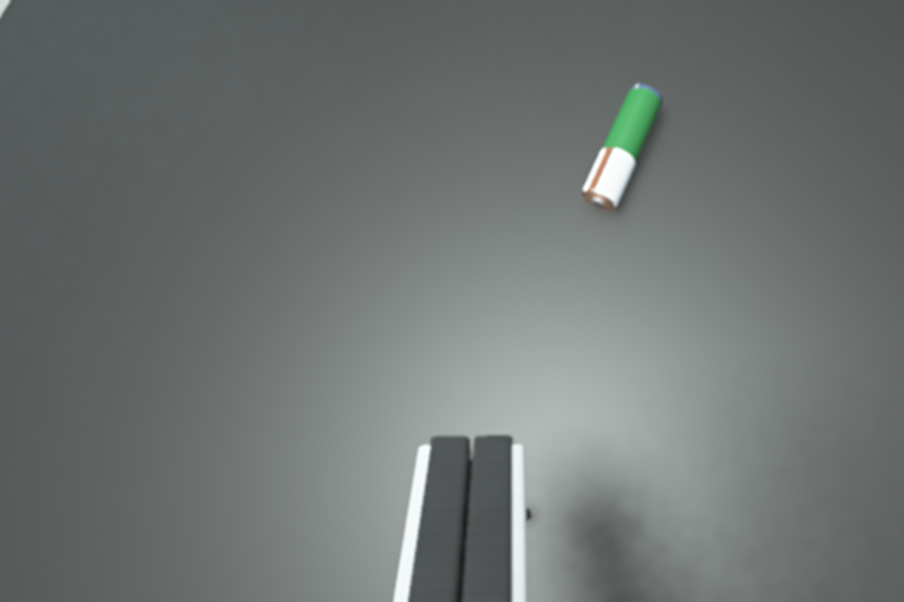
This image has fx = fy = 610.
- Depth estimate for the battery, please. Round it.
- 24 centimeters
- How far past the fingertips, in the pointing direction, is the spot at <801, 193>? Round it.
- 12 centimeters
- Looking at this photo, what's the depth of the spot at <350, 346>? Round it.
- 25 centimeters
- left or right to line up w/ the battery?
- Right
